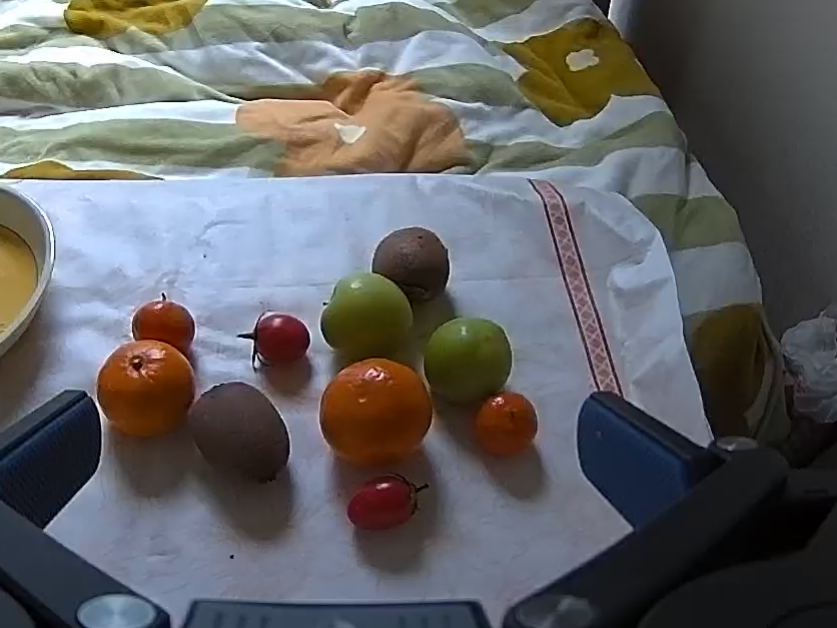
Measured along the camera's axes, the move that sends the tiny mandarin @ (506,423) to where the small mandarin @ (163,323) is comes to 20.3 cm left, 5.2 cm up and 4.6 cm forward.
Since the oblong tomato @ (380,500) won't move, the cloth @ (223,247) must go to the right in the image to meet it.
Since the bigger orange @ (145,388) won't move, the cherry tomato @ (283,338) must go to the left in the image to meet it.
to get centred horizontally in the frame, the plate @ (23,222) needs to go right.
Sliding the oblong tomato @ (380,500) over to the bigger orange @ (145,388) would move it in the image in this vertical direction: up.
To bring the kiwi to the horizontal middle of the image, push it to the right.
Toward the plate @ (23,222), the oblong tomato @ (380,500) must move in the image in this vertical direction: up.
